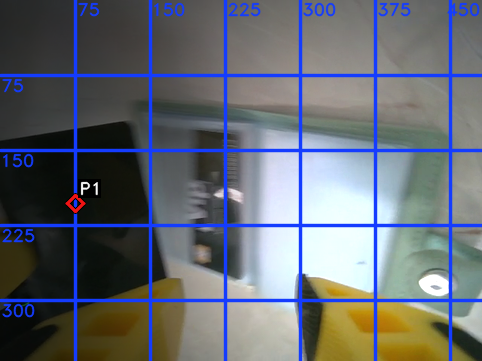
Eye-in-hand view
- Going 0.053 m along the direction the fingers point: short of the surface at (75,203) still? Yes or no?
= no
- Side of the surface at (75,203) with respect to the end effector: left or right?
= left
